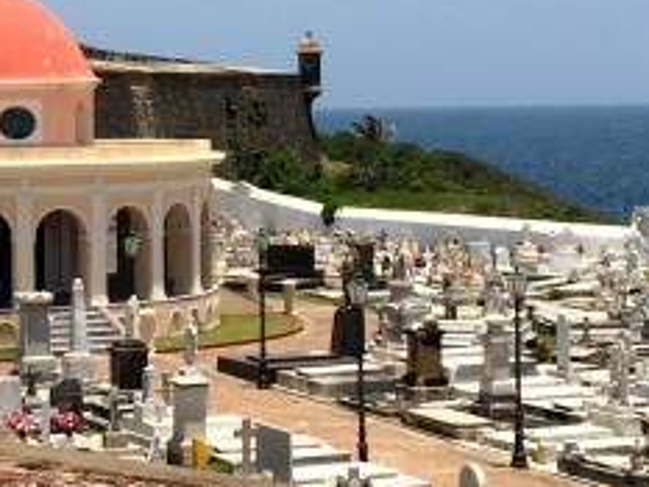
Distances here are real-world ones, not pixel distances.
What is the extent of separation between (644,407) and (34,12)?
16.8 metres

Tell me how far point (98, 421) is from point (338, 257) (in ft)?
73.2

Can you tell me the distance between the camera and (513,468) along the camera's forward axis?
24.2m

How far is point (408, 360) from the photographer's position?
30.7m

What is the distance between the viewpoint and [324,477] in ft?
72.0

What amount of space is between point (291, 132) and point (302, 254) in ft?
104

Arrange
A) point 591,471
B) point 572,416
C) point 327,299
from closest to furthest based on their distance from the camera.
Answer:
1. point 591,471
2. point 572,416
3. point 327,299

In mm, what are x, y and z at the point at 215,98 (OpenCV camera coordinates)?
(-4325, -5785, 75484)

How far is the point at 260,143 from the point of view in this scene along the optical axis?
75187mm

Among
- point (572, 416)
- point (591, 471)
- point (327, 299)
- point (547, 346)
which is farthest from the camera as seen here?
point (327, 299)

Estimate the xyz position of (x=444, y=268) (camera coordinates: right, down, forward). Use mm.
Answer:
(2816, 583, 45387)

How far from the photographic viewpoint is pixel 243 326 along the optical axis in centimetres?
3794

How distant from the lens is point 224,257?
48.8m

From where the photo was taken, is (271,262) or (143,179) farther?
(271,262)

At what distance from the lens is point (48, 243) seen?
37.8 metres

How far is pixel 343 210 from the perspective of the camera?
53.9m

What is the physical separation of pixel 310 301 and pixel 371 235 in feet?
29.4

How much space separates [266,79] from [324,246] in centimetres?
2759

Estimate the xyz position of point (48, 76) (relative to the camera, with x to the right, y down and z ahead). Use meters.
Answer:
(-5.54, -3.36, 37.71)

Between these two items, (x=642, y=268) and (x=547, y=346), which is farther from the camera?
(x=642, y=268)

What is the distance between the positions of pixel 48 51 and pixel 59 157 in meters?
3.02

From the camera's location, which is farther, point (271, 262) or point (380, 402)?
point (271, 262)

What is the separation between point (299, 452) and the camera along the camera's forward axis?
2321 centimetres
